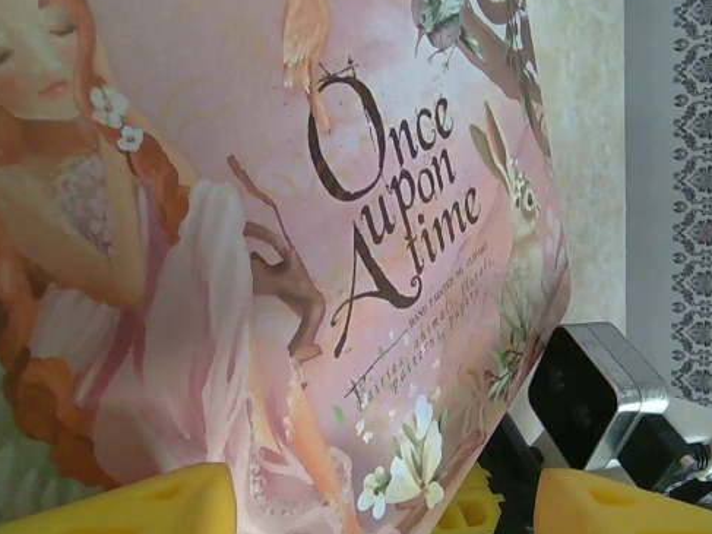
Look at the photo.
Out of the point at (660, 43) and the point at (606, 496), closest to the camera is the point at (606, 496).
Relative to the point at (247, 152), the point at (353, 463) is further back by 2.7 cm.
A straight line from the point at (660, 43) to the point at (50, 499) would be 72.9 cm long.
